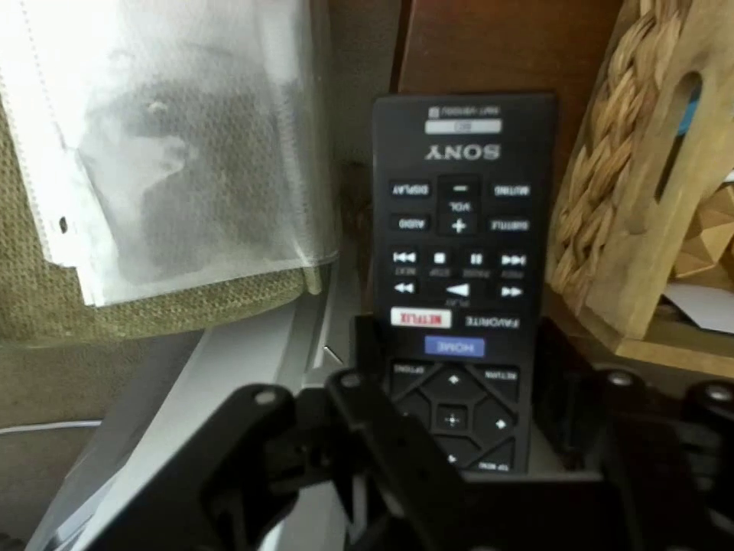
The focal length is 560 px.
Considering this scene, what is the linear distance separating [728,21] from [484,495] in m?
0.260

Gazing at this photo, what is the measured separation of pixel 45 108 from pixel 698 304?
37.2 cm

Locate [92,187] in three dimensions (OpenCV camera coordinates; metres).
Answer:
(-0.106, -0.034, 0.214)

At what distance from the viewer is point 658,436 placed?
9.8 centimetres

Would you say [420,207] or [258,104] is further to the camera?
[258,104]

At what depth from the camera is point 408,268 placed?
0.147 m

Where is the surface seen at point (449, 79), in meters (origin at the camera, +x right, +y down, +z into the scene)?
(0.050, -0.119, 0.344)

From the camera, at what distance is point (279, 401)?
0.377 feet

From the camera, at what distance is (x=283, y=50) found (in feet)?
0.742

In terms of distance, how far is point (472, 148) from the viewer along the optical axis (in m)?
0.136

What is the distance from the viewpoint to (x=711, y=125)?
251 millimetres

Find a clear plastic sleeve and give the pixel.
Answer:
(187, 154)

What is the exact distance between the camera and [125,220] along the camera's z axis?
0.731 feet

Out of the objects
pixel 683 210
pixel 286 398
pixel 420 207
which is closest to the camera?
pixel 286 398

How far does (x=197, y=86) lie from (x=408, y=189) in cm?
11.7

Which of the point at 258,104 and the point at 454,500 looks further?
the point at 258,104

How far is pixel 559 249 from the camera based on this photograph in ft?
1.195

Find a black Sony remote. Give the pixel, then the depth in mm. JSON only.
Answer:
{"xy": [464, 207], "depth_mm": 141}

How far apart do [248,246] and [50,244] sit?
0.260 feet
